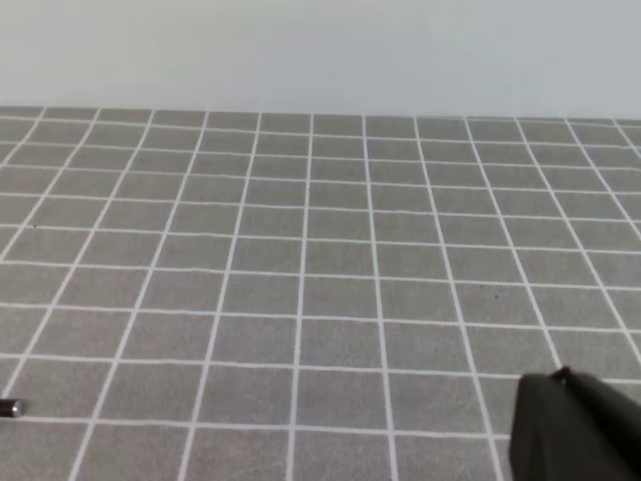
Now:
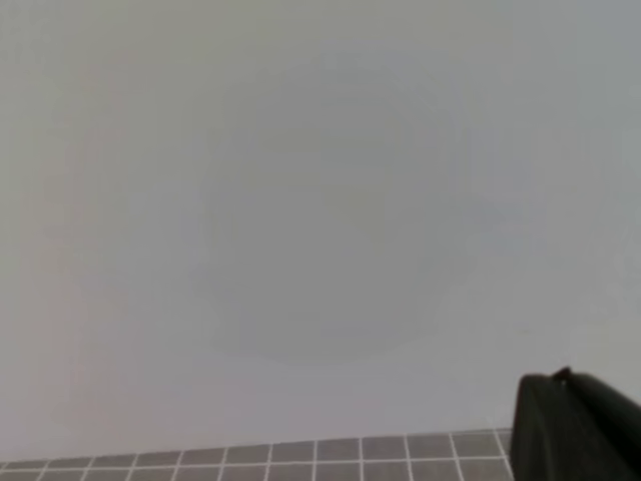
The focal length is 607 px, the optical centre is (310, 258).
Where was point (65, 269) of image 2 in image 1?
out of view
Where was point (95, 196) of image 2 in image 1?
out of view
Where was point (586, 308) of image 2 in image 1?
out of view
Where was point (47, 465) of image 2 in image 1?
out of view
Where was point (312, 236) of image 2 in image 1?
out of view
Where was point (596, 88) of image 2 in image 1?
out of view
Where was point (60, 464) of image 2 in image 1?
out of view
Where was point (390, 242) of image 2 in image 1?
out of view
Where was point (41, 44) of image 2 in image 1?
out of view
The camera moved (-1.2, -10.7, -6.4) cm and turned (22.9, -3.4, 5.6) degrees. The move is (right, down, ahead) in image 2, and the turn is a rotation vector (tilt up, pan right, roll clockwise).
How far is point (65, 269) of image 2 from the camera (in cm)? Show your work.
Same point in image 1: out of view, so can't triangulate
Depth ≈ 56.6 cm
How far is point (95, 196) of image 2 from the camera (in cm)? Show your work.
Same point in image 1: out of view, so can't triangulate
Depth ≈ 54.2 cm
